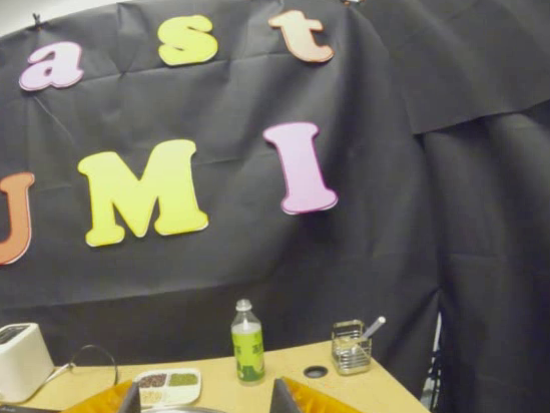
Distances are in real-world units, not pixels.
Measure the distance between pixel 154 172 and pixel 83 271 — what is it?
0.389 meters

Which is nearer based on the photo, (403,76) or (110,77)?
(110,77)

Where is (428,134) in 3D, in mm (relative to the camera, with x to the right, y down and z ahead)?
(522, -286, 975)

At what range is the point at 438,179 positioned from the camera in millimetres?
956

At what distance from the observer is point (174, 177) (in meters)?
0.898

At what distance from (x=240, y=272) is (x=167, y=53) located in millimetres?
858

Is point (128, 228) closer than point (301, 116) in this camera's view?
Yes

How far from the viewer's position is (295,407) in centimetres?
9.7

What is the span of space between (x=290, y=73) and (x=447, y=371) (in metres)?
1.270

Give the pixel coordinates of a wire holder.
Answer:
(352, 347)

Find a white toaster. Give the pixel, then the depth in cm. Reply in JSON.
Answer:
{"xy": [11, 360], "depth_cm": 43.0}

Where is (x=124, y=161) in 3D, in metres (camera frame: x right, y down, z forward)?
(-0.435, -0.164, 0.881)

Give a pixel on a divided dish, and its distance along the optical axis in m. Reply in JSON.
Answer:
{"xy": [168, 382], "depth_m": 0.583}

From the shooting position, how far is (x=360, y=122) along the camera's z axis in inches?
40.17

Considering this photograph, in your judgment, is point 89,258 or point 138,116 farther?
point 138,116

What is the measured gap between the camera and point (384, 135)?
3.352 feet

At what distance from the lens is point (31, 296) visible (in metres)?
0.718

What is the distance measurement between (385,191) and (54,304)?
3.576 ft

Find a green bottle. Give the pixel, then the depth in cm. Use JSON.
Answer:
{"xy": [245, 344], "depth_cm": 59.0}

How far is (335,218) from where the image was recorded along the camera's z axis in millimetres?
965

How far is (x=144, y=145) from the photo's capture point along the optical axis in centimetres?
90.2
